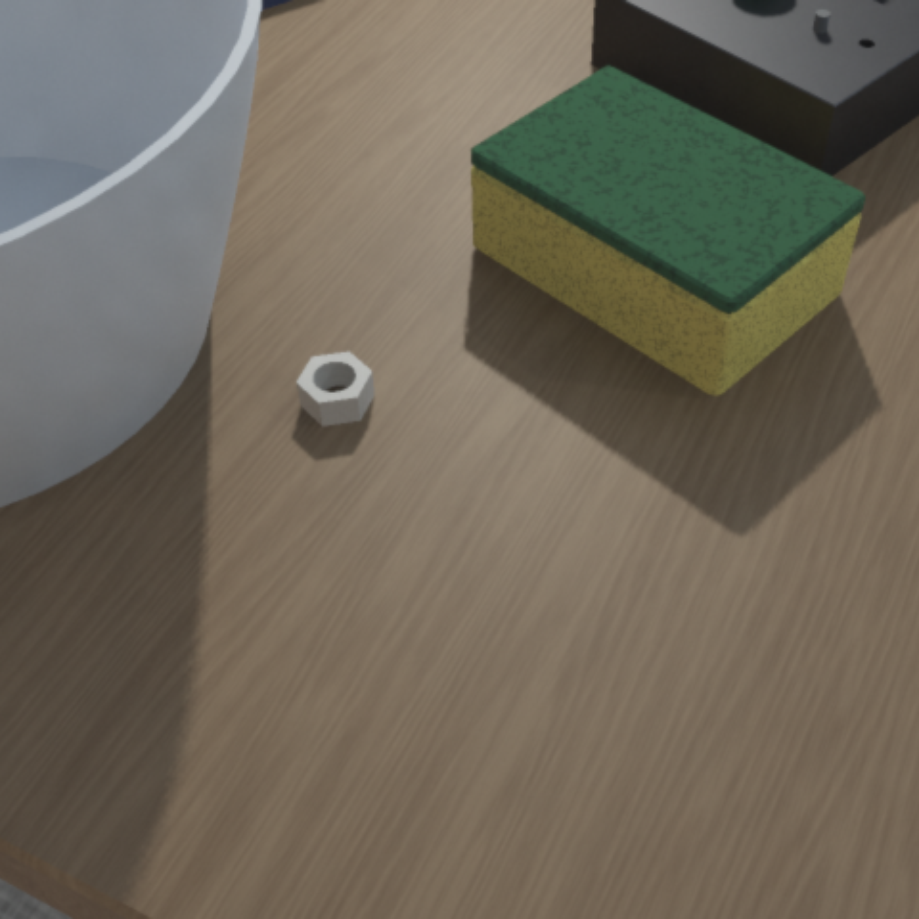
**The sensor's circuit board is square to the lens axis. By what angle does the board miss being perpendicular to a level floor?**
around 49°

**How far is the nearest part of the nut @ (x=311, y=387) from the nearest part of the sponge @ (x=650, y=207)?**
around 67 mm

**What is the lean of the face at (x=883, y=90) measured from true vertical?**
around 0°

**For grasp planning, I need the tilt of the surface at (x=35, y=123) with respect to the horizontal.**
around 71°

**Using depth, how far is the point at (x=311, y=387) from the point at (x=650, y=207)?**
around 113 mm

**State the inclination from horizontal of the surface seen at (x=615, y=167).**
around 0°

